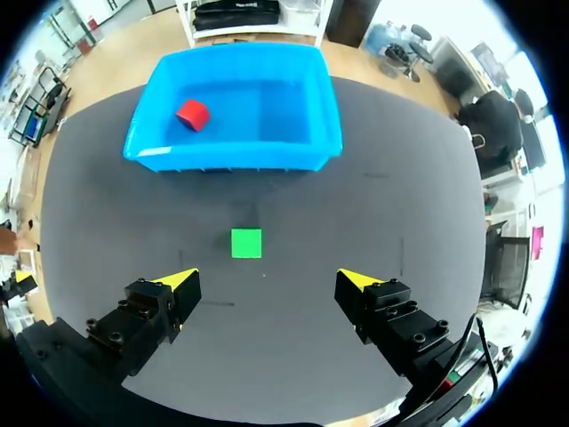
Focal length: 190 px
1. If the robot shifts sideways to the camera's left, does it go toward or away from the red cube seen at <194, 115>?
Toward
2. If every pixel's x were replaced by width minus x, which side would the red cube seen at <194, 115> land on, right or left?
Right
